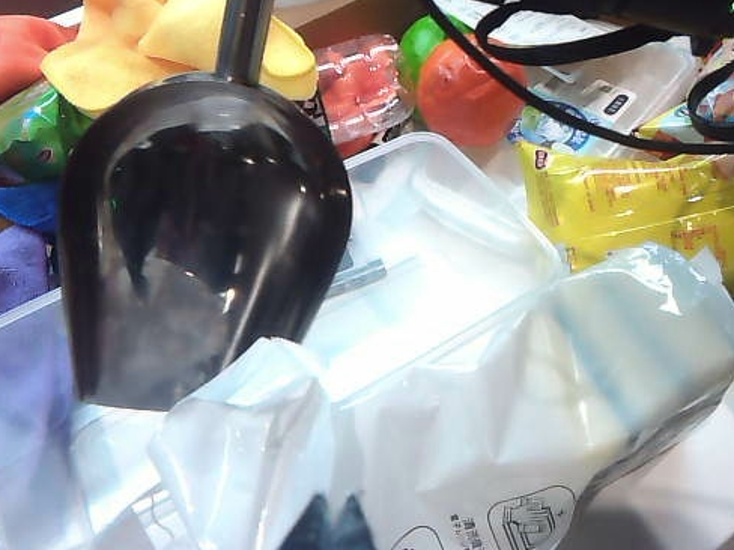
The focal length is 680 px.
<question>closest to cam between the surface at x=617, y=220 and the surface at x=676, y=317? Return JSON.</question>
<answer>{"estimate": "surface at x=676, y=317"}</answer>
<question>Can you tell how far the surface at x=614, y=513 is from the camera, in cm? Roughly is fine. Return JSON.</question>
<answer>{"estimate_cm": 36}</answer>
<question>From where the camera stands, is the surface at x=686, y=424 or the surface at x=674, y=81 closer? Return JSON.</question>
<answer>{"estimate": "surface at x=686, y=424"}</answer>
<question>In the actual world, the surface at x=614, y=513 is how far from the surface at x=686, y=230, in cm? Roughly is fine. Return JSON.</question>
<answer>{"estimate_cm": 16}</answer>
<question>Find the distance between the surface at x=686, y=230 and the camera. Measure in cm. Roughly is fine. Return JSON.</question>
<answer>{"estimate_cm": 38}</answer>
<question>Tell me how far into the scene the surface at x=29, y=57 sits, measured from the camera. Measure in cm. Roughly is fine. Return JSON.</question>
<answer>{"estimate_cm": 51}</answer>
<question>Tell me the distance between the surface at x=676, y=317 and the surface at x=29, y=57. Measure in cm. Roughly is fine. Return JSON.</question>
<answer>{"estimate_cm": 47}</answer>
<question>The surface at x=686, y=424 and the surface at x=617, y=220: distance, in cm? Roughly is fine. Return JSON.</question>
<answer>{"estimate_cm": 12}</answer>
